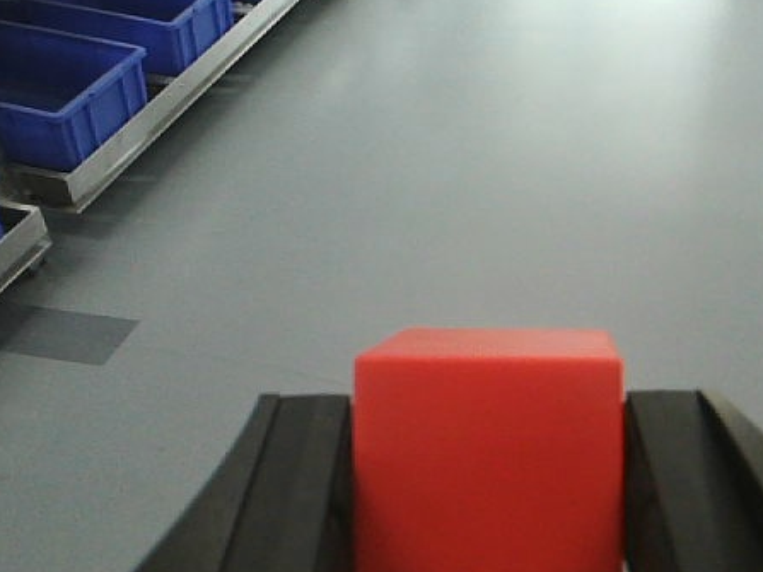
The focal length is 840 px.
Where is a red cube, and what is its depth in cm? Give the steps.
Pixel: (487, 436)
Edge pixels: (355, 480), (622, 480)
Size in the image = 622 - 355 = 267 px
Actual size ≈ 3.3 cm
Distance from the camera = focal length * actual size / size in the image = 840 * 3.3 / 267 = 10.4 cm
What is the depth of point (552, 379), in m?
0.10
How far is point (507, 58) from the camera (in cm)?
253.3
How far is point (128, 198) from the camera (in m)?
2.14
